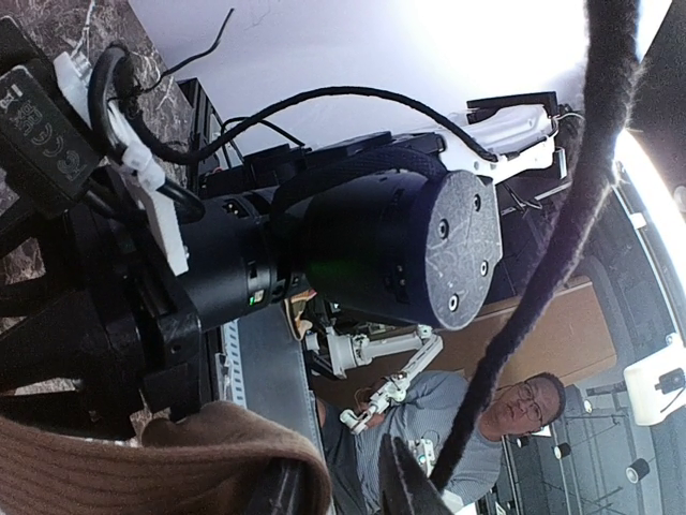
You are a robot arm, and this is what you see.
the tan sock at <161, 467> observed depth: 2.7 inches
point <224, 184> or point <184, 464> farther away: Point <224, 184>
sensor-to-point <329, 291> distance: 5.9 inches
point <249, 473> depth estimate: 2.9 inches
point <361, 50> distance from lens: 20.6 inches
point <582, 411> camera depth: 125.2 inches
d(the tan sock at <161, 467>, point <224, 184>): 15.2 inches
